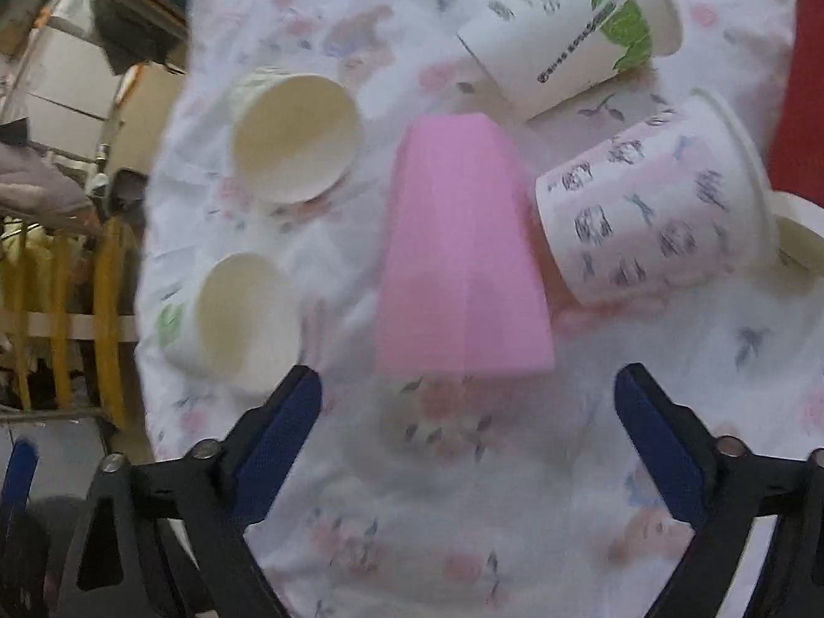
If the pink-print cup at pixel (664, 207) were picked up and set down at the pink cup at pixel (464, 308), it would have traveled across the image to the left.
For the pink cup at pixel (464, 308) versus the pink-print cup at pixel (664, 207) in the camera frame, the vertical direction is down.
